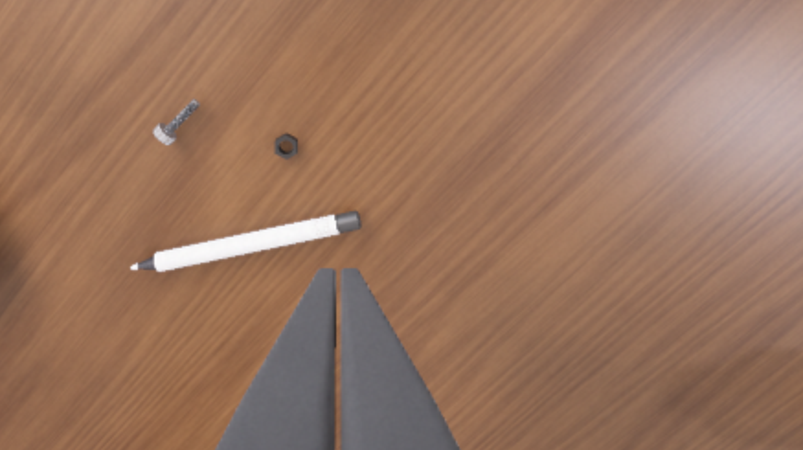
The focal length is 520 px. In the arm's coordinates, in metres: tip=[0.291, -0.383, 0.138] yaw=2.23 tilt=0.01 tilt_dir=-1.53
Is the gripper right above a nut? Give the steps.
Nut: pixel (285, 153)
Spot straight below the gripper: (340, 153)
Offset right in the image ≈ -0.025 m
Offset up in the image ≈ 0.000 m
Image right, in the arm's axes = (cos(yaw), sin(yaw)) = (cos(2.23), sin(2.23)) = (-0.612, 0.790)
Image up, in the arm's axes = (-sin(yaw), cos(yaw)) = (-0.790, -0.612)
Move = offset right · image right + offset up · image up = -0.025 · (-0.612, 0.790) + 0.000 · (-0.790, -0.612) = (0.015, -0.020) m
Target = tip + move = (0.291, -0.383) + (0.015, -0.020) = (0.306, -0.403) m
Distance to move = √(0.015² + (-0.020)²) = 0.025 m
Lined up (within 0.02 m)? 0.025 ≥ 0.02, so no
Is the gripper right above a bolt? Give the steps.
Bolt: pixel (169, 129)
Spot straight below the gripper: (340, 153)
Offset right in the image ≈ -0.073 m
Offset up in the image ≈ 0.012 m
Image right, in the arm's axes = (cos(yaw), sin(yaw)) = (cos(2.23), sin(2.23)) = (-0.612, 0.790)
Image up, in the arm's axes = (-sin(yaw), cos(yaw)) = (-0.790, -0.612)
Move = offset right · image right + offset up · image up = -0.073 · (-0.612, 0.790) + 0.012 · (-0.790, -0.612) = (0.035, -0.065) m
Target = tip + move = (0.291, -0.383) + (0.035, -0.065) = (0.326, -0.448) m
Distance to move = √(0.035² + (-0.065)²) = 0.074 m
Lined up (within 0.02 m)? 0.074 ≥ 0.02, so no
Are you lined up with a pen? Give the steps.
Pen: pixel (252, 241)
Spot straight below the gripper: (340, 153)
Offset right in the image ≈ -0.041 m
Offset up in the image ≈ -0.039 m
Image right, in the arm's axes = (cos(yaw), sin(yaw)) = (cos(2.23), sin(2.23)) = (-0.612, 0.790)
Image up, in the arm's axes = (-sin(yaw), cos(yaw)) = (-0.790, -0.612)
Move = offset right · image right + offset up · image up = -0.041 · (-0.612, 0.790) + (-0.039) · (-0.790, -0.612) = (0.056, -0.009) m
Target = tip + move = (0.291, -0.383) + (0.056, -0.009) = (0.347, -0.392) m
Distance to move = √(0.056² + (-0.009)²) = 0.057 m
Lined up (within 0.02 m)? 0.057 ≥ 0.02, so no
